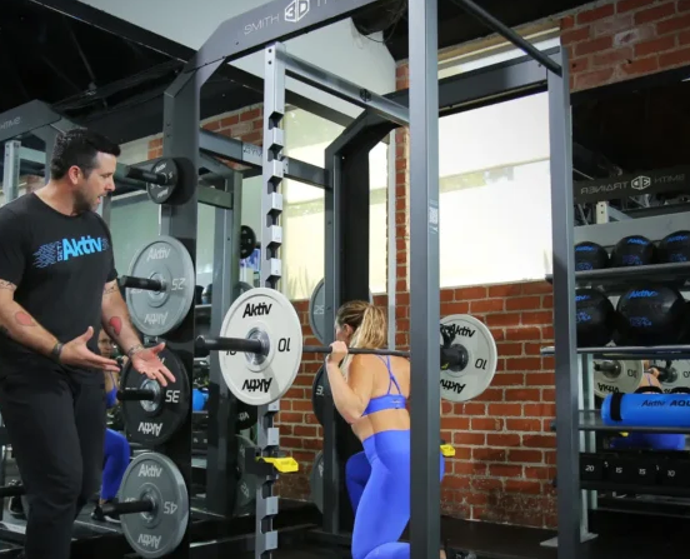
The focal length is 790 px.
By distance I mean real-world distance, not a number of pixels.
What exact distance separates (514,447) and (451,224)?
1.42 meters

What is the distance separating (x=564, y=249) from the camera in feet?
11.5

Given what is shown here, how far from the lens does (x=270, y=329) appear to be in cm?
284

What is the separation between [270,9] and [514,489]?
299cm

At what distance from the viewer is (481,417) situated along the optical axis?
186 inches

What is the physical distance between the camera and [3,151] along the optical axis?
3582 millimetres

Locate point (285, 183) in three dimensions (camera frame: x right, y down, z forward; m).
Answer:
(-0.42, -0.68, 5.60)

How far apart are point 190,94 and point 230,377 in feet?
4.51

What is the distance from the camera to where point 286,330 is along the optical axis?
2787mm

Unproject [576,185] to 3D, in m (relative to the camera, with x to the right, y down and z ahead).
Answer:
(1.55, -0.63, 5.31)

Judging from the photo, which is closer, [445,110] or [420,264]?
[420,264]

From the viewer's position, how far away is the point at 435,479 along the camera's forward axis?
252 cm

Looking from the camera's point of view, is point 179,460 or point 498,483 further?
point 498,483

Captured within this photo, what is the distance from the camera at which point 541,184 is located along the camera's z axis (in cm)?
471

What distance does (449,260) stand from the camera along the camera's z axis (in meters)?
5.01

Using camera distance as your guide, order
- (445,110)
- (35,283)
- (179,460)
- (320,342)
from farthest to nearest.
(320,342) → (445,110) → (179,460) → (35,283)

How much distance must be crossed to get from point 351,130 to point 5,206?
7.27ft

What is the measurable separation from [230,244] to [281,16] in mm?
1840

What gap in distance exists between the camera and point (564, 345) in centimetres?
345

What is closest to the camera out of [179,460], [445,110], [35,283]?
[35,283]

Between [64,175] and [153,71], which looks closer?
[64,175]

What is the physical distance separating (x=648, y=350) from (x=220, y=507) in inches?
94.5

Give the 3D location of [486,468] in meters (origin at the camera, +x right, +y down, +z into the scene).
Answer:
(0.84, 1.12, 4.69)
